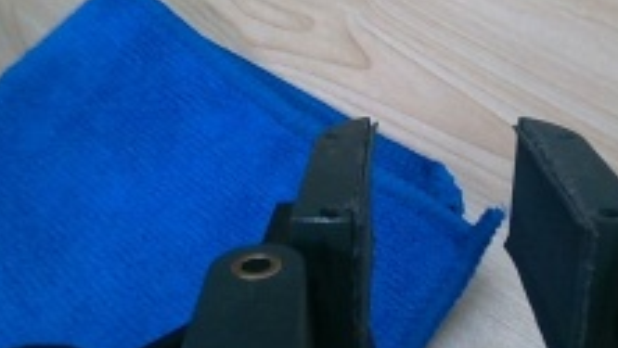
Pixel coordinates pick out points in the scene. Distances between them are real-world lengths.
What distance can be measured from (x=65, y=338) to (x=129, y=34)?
0.089m

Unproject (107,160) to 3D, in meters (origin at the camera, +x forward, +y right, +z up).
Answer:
(0.185, -0.058, 0.004)

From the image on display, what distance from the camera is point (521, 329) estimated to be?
0.484 feet

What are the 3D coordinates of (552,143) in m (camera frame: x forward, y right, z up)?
(0.091, 0.038, 0.005)

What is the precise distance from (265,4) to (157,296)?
103mm

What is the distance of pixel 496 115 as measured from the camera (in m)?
0.174

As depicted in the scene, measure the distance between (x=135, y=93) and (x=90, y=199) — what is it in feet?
0.111

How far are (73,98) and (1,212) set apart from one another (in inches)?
1.48

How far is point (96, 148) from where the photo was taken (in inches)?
7.37

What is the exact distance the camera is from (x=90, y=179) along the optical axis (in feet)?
0.600

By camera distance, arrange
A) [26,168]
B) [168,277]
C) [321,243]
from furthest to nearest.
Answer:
[26,168] > [168,277] > [321,243]

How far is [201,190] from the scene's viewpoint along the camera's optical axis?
175 mm

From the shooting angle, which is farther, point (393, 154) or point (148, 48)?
point (148, 48)

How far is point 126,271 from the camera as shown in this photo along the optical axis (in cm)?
16.8

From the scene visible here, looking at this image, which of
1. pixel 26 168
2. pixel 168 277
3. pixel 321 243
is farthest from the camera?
pixel 26 168

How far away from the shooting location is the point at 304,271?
7.2cm

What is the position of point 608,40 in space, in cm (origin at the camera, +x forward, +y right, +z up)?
(17.8, 9.4, 4.2)

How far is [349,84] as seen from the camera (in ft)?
0.616

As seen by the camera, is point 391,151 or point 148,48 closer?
point 391,151

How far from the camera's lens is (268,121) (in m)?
0.180

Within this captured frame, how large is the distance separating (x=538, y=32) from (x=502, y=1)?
0.017m

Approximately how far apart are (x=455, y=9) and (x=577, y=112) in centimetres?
5.3
